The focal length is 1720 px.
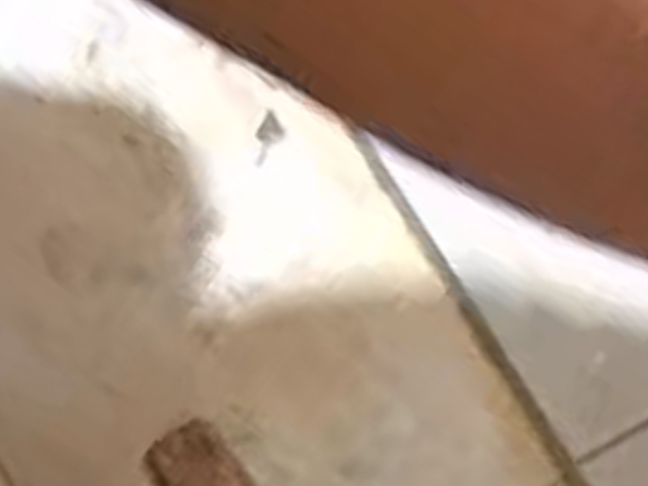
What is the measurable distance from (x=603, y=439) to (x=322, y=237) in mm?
184

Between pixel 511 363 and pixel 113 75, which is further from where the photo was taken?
pixel 113 75

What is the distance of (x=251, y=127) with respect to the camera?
88.3cm

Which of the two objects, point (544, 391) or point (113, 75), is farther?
point (113, 75)

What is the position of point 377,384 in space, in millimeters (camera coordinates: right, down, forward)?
(25, 66, 802)

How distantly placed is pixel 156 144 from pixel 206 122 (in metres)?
0.03

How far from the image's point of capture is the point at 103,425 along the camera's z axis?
81.5 centimetres

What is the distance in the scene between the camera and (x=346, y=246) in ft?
2.79

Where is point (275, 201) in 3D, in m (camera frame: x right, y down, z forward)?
(-0.024, -0.021, 0.872)

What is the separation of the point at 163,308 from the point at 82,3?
18.6 cm

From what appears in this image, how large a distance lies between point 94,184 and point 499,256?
20.4 centimetres

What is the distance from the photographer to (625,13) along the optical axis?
19.1cm

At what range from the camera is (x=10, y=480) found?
31.77 inches

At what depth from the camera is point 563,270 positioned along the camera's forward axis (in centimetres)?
78.9

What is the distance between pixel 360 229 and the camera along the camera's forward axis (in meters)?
0.85

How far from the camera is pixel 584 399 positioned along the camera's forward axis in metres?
0.77

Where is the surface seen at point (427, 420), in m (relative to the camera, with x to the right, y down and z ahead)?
(0.047, 0.082, 0.790)

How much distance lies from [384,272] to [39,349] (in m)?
0.17

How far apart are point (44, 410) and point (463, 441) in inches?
7.76

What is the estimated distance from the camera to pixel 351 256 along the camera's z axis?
849 millimetres
